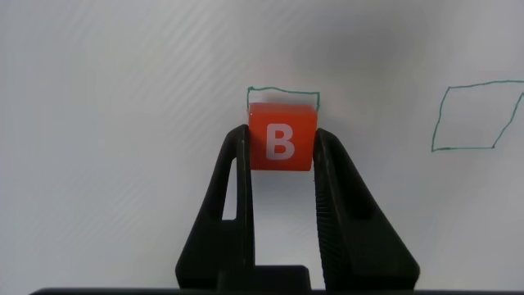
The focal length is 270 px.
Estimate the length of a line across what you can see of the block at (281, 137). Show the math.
Real span ≈ 3.4 cm
Edges: (281, 169), (283, 104)
Apparent span = √((283 − 281)² + (169 − 104)²) = 65 px
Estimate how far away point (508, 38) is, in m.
0.133
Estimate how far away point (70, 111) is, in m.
0.153
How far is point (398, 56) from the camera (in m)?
0.138
